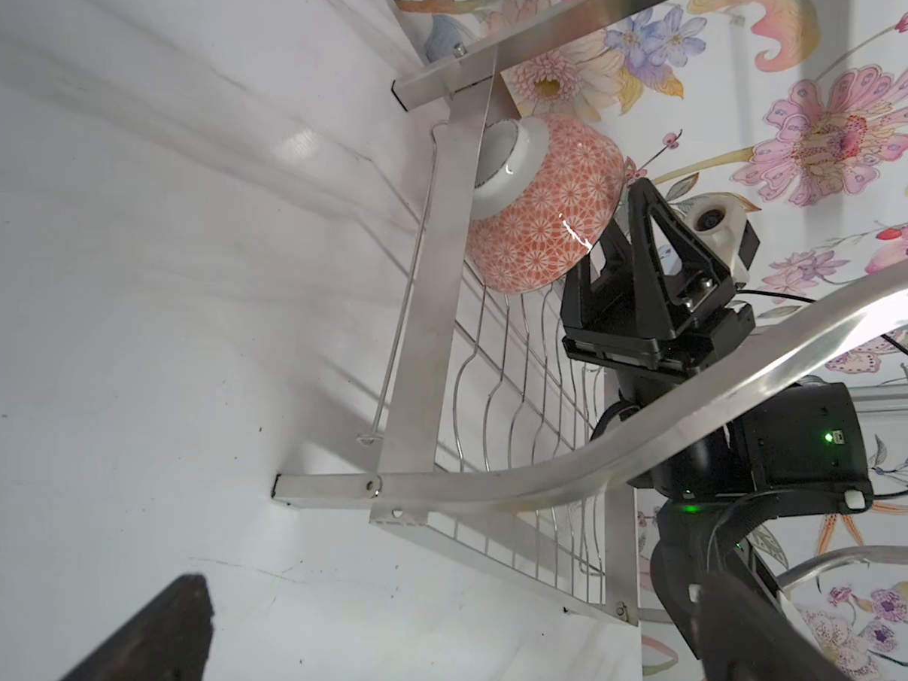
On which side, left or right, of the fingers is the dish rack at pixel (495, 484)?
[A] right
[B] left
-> A
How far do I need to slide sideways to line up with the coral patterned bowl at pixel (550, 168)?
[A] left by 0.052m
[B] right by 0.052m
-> B
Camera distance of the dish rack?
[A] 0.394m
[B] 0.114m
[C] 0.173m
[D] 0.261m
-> C
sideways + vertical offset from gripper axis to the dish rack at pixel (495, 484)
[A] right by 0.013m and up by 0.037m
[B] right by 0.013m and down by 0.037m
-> B
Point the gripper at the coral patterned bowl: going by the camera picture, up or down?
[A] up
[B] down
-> A
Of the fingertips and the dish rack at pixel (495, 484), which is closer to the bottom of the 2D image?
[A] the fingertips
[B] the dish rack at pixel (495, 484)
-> A
